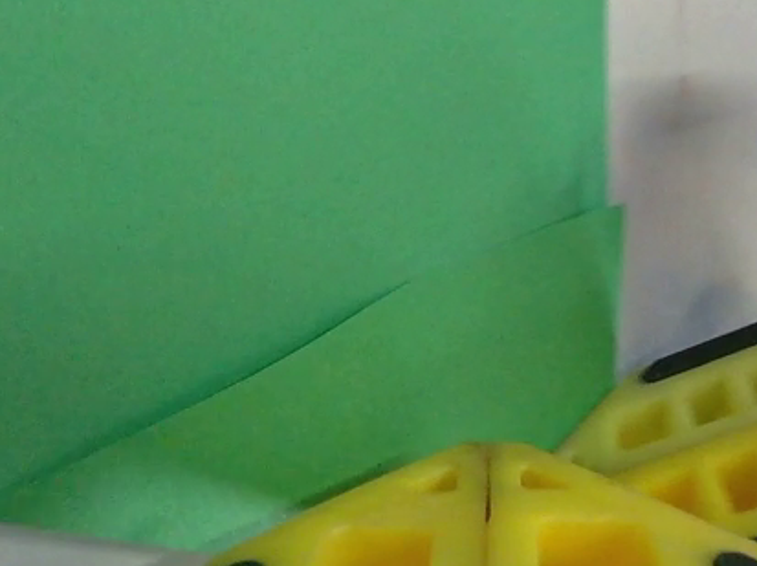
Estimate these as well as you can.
- gripper move toward the green paper sheet located at (246, 44): left by 26 millimetres, then up by 55 millimetres, then forward by 7 millimetres
